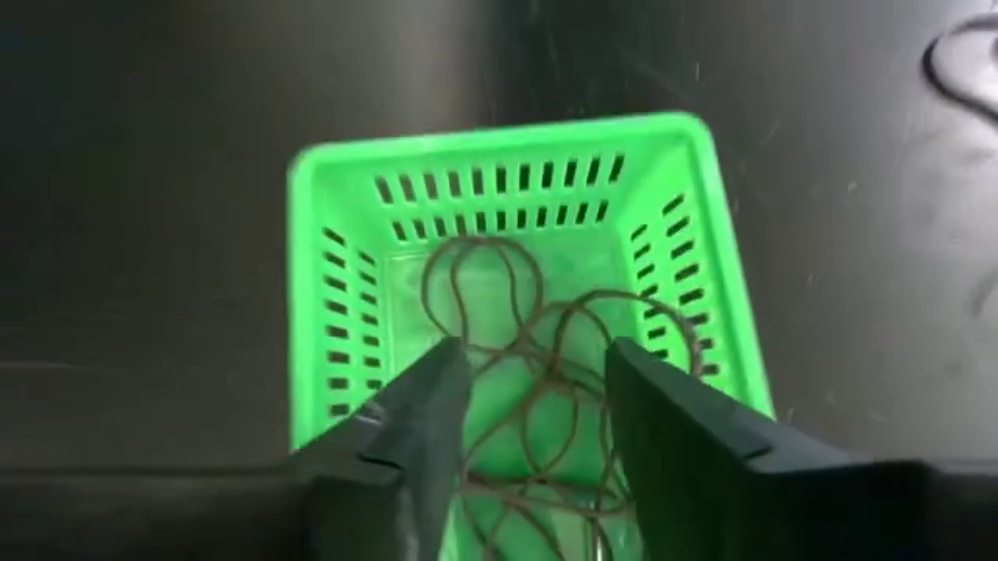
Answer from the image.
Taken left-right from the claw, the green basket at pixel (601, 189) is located 2.2 centimetres right.
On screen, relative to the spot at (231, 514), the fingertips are higher.
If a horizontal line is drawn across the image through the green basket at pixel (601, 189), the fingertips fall below it.
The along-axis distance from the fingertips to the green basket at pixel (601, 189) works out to 6.7 centimetres.
